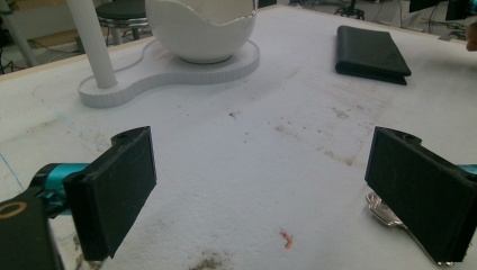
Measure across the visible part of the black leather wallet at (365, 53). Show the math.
True span ≈ 9.2 cm
Opposite edges: (338, 48), (404, 60)
Span in the image = √((404 - 338)² + (60 - 48)²) = 67 px
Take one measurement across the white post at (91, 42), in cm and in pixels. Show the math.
True span ≈ 1.9 cm
Opposite edges: (83, 45), (103, 39)
Span in the image = √((103 - 83)² + (45 - 39)²) = 21 px
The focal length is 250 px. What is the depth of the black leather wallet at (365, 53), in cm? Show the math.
Depth = focal length · true span / span in the image = 250 · 9.2 / 67 = 34.3 cm
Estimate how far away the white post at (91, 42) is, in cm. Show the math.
Depth = focal length · true span / span in the image = 250 · 1.9 / 21 = 22.6 cm
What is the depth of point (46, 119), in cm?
23.4
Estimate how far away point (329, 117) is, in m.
0.255
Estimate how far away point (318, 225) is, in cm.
15.8
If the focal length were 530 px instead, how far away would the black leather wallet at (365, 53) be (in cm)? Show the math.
Depth = focal length · true span / span in the image = 530 · 9.2 / 67 = 72.8 cm
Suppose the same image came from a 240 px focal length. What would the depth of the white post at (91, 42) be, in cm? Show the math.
Depth = focal length · true span / span in the image = 240 · 1.9 / 21 = 21.7 cm
